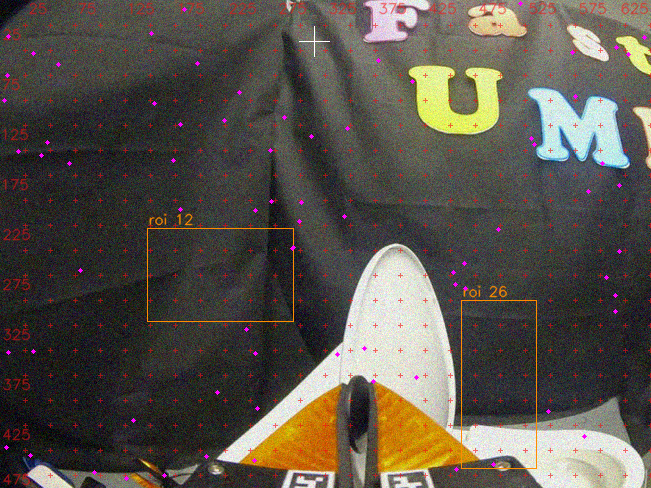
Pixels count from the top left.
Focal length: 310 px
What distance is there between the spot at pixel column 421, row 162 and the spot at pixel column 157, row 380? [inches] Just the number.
44.2
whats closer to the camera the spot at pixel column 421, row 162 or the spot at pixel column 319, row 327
spot at pixel column 421, row 162
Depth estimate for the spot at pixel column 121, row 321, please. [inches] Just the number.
25.6
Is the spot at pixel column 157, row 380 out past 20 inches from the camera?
Yes
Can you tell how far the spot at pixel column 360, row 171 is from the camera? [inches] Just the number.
41.8
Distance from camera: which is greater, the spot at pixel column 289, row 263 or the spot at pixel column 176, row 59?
spot at pixel column 289, row 263
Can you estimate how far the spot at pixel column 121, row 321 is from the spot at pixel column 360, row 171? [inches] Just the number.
36.1
